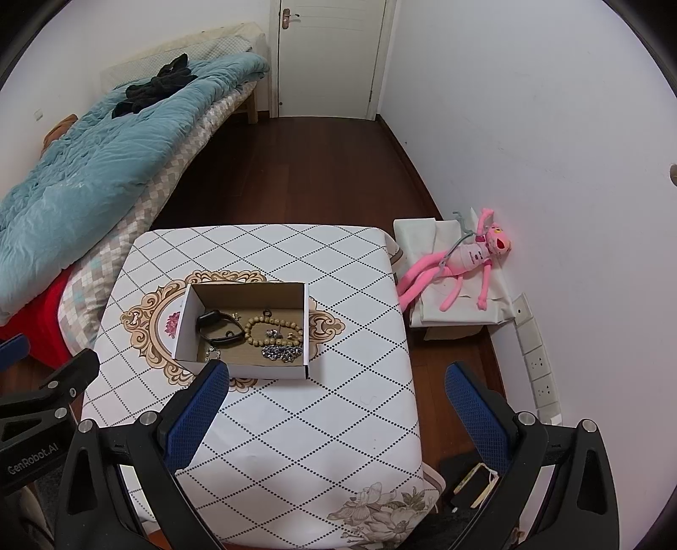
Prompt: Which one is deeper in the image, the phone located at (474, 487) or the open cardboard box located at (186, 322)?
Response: The phone.

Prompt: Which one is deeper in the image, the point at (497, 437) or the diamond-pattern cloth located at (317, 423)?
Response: The diamond-pattern cloth located at (317, 423).

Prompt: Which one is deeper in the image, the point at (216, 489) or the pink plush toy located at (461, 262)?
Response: The pink plush toy located at (461, 262).

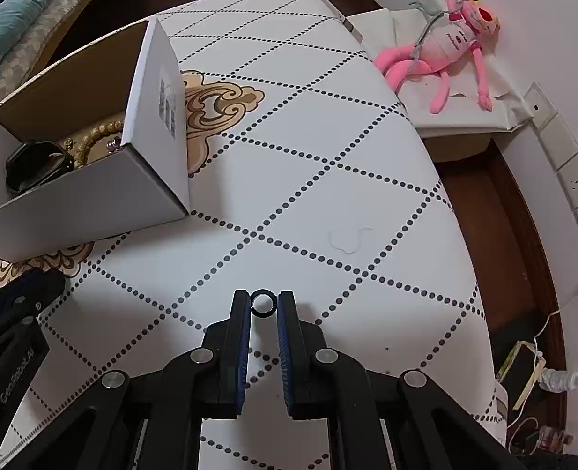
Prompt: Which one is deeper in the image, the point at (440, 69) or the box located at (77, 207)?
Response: The point at (440, 69).

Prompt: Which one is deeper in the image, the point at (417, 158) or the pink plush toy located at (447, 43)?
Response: The pink plush toy located at (447, 43).

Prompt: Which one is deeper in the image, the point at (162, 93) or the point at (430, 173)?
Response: The point at (430, 173).

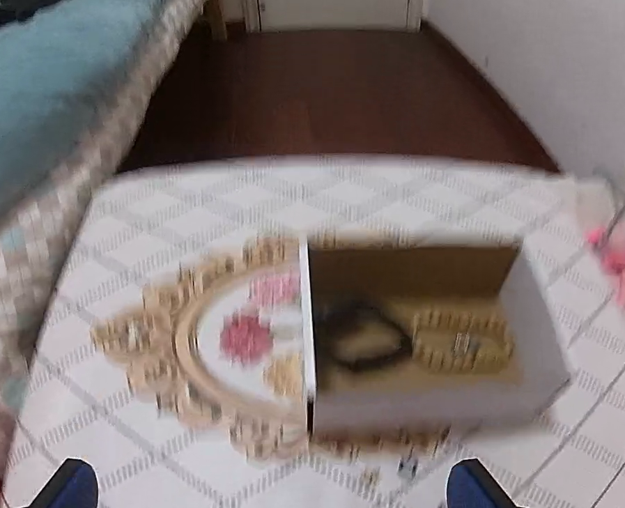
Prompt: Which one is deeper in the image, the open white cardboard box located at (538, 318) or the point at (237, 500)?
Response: The open white cardboard box located at (538, 318).

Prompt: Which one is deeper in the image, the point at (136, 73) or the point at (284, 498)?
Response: The point at (136, 73).

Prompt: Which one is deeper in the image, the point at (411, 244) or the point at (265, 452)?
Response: The point at (411, 244).

